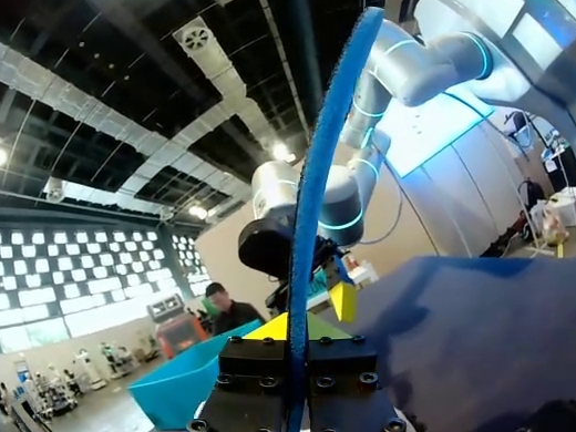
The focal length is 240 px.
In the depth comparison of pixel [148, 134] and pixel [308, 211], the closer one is pixel [308, 211].
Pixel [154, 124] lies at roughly 3.75 m from the camera.
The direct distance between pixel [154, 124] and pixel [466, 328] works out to 4.93 m.
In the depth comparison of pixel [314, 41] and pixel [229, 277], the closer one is pixel [229, 277].
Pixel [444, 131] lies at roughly 1.46 m from the camera.
